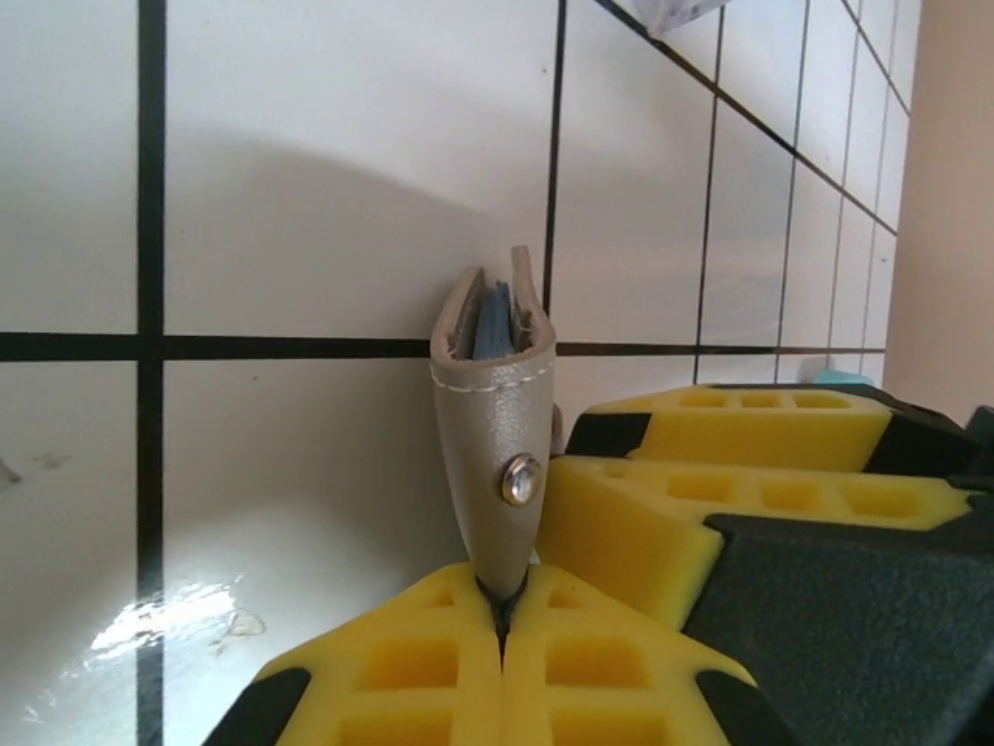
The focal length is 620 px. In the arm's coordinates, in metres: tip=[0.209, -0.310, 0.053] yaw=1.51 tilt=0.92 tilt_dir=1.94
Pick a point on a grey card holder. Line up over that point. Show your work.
Grey card holder: pixel (494, 334)
Where the gripper would land: (330, 531)
Gap right in the picture ~ 0.022 m
Gap up in the picture ~ 0.038 m
Picture right, in the arm's axes = (cos(yaw), sin(yaw)) = (cos(1.51), sin(1.51)) = (0.061, 0.998)
Picture up, in the arm's axes = (-sin(yaw), cos(yaw)) = (-0.998, 0.061)
Move = gap right * picture right + gap up * picture up = 0.022 * (0.061, 0.998) + 0.038 * (-0.998, 0.061) = (-0.037, 0.024) m
Goal = tip + move = (0.209, -0.310) + (-0.037, 0.024) = (0.172, -0.286) m
Distance to move = sqrt((-0.037)**2 + 0.024**2) = 0.044 m
Lined up to begin with (within 0.02 m)? 0.044 >= 0.02, so no
